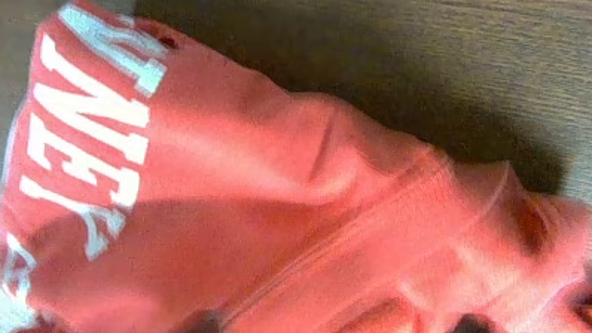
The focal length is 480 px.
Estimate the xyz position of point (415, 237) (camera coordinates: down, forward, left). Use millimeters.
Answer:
(20, 133, -34)

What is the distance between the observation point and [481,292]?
5.34 inches

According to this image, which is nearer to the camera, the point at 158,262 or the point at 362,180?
the point at 362,180

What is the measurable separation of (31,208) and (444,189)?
144mm

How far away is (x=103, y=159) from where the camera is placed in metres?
0.16

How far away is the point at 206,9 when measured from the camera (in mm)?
191

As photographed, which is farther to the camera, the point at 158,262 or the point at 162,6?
the point at 162,6

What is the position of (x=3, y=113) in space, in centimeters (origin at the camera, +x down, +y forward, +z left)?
(-2.7, 25.5, 14.7)

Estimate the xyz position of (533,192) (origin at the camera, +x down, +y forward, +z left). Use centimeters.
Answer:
(0.9, 16.0, -8.2)

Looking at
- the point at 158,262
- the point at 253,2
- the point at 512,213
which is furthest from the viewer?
the point at 253,2

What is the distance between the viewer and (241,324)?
14.7 cm

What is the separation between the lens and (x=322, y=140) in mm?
138

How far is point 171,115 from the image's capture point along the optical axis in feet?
0.47

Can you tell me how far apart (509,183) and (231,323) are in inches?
3.65

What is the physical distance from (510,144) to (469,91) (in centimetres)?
2.3

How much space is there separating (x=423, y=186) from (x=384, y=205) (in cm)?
1.2

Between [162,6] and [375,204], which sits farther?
[162,6]

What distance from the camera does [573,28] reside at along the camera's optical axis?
14.2 centimetres

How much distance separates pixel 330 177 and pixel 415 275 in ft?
0.12

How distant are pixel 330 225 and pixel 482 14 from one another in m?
0.08

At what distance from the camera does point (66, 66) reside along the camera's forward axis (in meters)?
0.15

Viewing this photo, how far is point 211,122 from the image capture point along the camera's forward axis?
0.464 feet

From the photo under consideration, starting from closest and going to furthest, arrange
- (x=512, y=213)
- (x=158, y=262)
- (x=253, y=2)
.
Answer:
1. (x=512, y=213)
2. (x=158, y=262)
3. (x=253, y=2)
